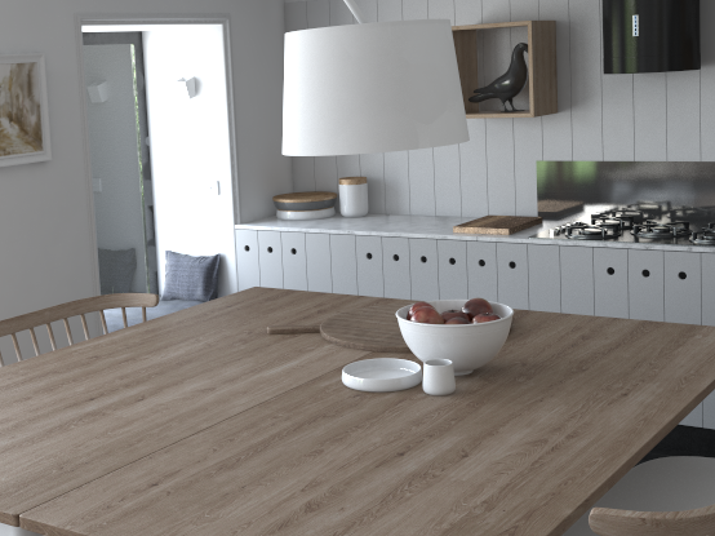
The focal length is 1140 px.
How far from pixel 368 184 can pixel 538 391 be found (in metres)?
3.48

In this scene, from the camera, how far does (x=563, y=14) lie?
5.56 metres

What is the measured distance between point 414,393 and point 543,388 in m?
0.33

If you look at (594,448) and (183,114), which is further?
(183,114)

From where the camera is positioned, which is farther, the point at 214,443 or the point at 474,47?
the point at 474,47

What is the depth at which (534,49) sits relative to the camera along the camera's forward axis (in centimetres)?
540

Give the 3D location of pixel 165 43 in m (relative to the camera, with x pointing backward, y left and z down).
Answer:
(-6.18, 1.06, -1.24)

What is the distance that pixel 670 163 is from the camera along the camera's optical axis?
543cm

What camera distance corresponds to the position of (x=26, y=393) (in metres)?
3.09

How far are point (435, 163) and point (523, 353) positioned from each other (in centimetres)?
287

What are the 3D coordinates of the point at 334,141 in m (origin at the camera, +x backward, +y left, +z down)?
(-2.56, 0.05, -0.28)

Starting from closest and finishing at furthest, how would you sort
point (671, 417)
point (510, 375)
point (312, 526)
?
point (312, 526), point (671, 417), point (510, 375)

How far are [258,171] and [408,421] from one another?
3.72 meters

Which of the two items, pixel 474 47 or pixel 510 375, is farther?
pixel 474 47

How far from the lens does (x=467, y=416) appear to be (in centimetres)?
276

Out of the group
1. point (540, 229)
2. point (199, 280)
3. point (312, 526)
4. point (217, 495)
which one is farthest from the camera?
point (199, 280)

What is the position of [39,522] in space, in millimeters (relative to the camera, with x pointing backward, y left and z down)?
(-2211, 617, 493)

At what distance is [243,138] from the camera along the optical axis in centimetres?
615

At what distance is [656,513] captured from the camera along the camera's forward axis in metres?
2.02

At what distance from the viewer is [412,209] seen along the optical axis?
20.3ft

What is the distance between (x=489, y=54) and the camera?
228 inches

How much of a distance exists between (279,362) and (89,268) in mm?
2182

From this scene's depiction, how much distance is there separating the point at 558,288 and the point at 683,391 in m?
2.33
